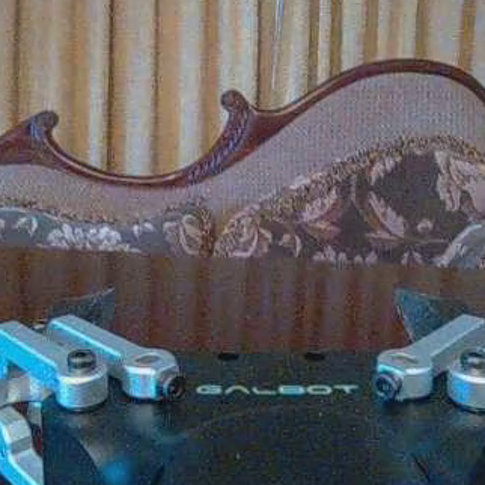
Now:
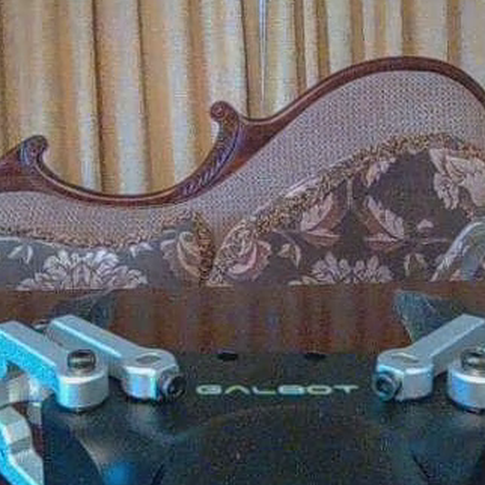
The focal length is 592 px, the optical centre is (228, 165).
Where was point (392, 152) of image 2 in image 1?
[398, 152]
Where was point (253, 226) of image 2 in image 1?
[256, 214]
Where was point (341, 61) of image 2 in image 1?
[353, 59]
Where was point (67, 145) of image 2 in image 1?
[76, 122]
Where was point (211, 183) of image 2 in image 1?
[217, 169]
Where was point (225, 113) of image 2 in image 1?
[235, 102]
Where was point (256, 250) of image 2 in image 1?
[257, 238]
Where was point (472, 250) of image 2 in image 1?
[470, 252]
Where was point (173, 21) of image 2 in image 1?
[190, 9]
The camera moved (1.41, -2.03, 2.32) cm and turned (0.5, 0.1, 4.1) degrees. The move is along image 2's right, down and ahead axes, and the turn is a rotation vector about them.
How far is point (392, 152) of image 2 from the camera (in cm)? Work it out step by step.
Same point in image 1: (398, 152)
Lens distortion: small
Without the rotation = (398, 152) rotated by (-0.5, -0.1, -4.1) degrees = (396, 145)
Shift in y = 145 - 152 = -7 px, too small to triangulate
Depth by eye ≈ 144.9 cm
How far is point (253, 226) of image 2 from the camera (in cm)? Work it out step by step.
Same point in image 1: (256, 214)
Lens distortion: small
Without the rotation = (256, 214) rotated by (-0.5, -0.1, -4.1) degrees = (259, 217)
Shift in y = 217 - 226 = -9 px, too small to triangulate
Depth by eye ≈ 147.3 cm
